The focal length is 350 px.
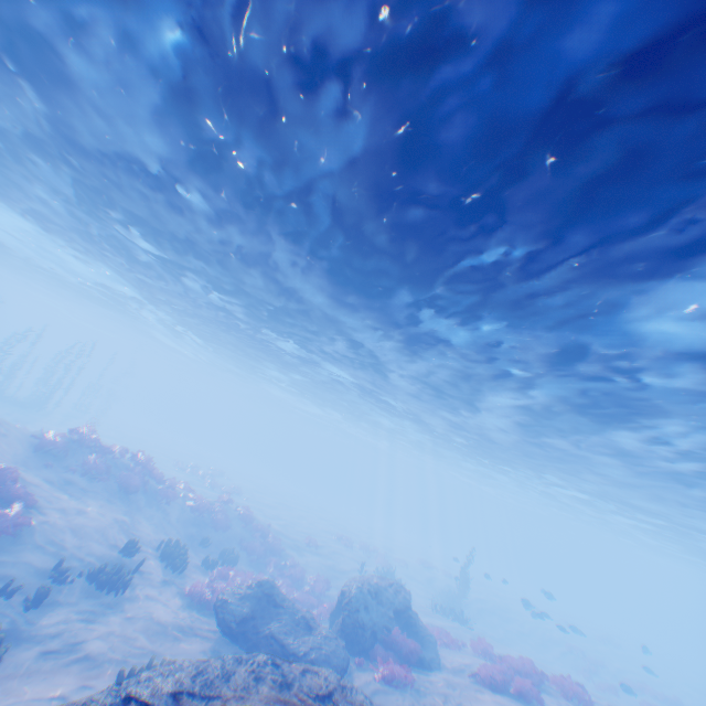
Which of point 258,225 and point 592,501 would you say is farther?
point 592,501

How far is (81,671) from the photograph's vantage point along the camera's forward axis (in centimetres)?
899

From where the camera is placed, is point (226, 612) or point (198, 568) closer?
point (226, 612)

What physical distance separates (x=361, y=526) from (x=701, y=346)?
1857 inches

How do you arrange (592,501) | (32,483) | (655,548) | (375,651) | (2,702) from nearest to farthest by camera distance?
(2,702) < (375,651) < (32,483) < (592,501) < (655,548)

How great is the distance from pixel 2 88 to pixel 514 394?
70.4 ft

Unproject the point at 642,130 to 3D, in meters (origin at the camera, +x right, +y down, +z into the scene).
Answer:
(4.27, -3.28, 5.20)

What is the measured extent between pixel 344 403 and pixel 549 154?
34480 mm

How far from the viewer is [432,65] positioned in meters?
5.48

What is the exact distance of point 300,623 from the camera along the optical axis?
1270 cm

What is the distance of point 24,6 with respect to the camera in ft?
24.3

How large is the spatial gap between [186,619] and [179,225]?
14.8m

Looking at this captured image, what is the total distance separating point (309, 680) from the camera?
654 cm

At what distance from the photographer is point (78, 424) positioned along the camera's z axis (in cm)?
3734

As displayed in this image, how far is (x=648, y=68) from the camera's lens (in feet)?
15.0

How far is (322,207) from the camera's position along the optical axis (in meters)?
9.68

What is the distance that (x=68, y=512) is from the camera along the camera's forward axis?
47.0 feet

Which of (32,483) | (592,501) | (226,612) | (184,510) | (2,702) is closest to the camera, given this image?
(2,702)

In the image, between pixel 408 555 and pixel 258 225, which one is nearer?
pixel 258 225

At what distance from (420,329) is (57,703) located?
14.4 m

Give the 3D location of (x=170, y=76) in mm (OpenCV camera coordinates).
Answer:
(-3940, -5963, 7617)

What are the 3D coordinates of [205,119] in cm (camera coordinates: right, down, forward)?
(-349, -553, 837)

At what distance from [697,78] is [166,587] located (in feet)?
65.4
